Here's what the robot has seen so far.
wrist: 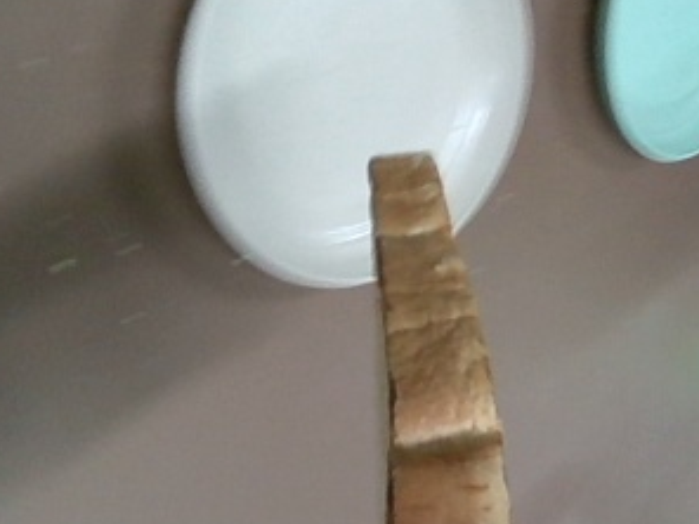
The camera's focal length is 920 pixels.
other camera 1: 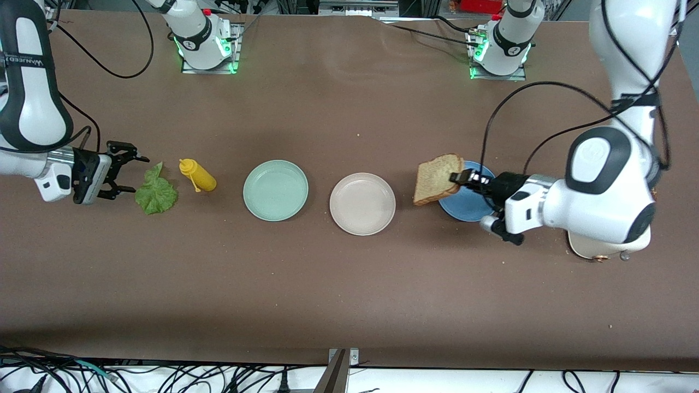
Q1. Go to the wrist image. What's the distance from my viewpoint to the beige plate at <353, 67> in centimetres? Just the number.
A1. 45.5

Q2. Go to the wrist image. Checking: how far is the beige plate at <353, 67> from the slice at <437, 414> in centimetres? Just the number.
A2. 33.5

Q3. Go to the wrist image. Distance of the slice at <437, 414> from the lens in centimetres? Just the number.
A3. 14.3

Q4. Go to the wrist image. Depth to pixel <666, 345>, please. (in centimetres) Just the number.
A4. 75.5

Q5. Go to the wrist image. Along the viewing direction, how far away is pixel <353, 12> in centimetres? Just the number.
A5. 44.6

